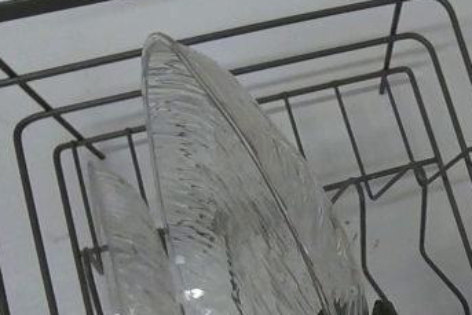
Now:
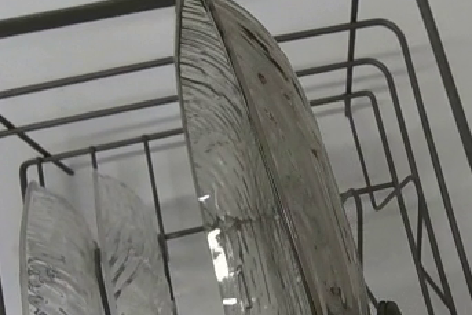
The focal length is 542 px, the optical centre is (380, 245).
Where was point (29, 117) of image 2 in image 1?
[63, 99]
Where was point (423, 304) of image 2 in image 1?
[471, 278]
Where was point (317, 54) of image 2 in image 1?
[356, 29]
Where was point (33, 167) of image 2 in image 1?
[68, 151]
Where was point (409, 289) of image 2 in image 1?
[458, 262]
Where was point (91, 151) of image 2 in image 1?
[127, 134]
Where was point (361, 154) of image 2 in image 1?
[402, 130]
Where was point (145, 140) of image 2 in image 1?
hidden
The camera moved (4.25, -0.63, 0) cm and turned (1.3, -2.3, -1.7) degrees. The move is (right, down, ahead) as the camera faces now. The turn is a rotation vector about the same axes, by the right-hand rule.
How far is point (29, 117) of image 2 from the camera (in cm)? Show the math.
In image 1: (63, 99)
Lens distortion: too large to triangulate
Estimated depth: about 33.2 cm
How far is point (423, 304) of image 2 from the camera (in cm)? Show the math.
In image 1: (471, 278)
Lens distortion: small
Corrected for the turn = (471, 278) rotated by (-1.3, 2.3, 1.7) degrees = (492, 294)
Disparity in x = 492 - 423 = 69 px
Pixels from centre = 492 - 380 = 112 px
Depth = (focal length * move right - pixels from centre * move ahead) / disparity = (542 * 4.25 - 112 * 0) / 69 = (2303.5 - 0) / 69 = 2303.5 / 69 = 33.4 cm
